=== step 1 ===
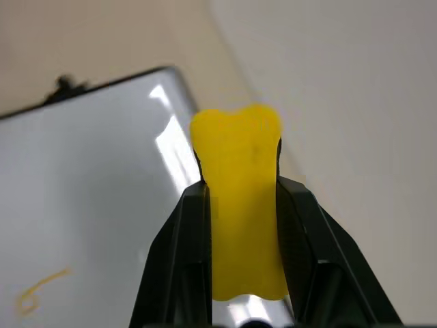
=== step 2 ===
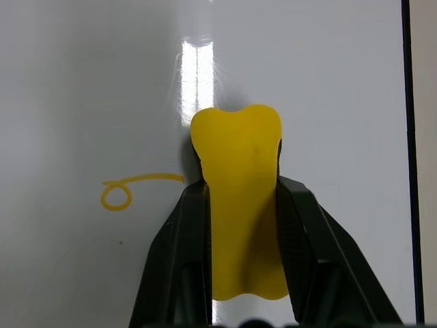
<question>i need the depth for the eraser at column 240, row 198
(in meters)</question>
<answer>0.091 metres</answer>
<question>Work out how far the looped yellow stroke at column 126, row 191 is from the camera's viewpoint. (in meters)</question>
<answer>0.109 metres</answer>
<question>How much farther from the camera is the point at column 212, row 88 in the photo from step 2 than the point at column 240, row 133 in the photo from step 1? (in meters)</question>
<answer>0.025 metres</answer>
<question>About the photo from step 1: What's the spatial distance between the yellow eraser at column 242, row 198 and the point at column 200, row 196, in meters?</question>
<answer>0.017 metres</answer>
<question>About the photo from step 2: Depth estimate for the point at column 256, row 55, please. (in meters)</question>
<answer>0.123 metres</answer>
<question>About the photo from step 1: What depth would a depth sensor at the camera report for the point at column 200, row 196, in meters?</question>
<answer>0.081 metres</answer>
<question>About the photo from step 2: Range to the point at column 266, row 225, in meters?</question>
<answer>0.091 metres</answer>
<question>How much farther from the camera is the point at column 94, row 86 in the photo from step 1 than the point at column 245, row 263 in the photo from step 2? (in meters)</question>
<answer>0.118 metres</answer>
